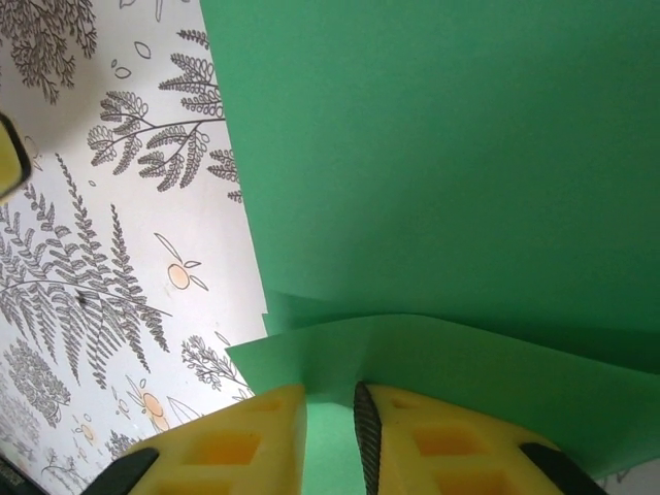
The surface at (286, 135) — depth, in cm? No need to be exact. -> 8 centimeters
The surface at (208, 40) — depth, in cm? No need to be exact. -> 8 centimeters
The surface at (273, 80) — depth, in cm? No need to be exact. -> 8 centimeters
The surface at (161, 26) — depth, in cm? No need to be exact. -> 9 centimeters
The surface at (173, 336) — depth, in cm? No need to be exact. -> 13 centimeters
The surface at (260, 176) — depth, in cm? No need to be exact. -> 9 centimeters
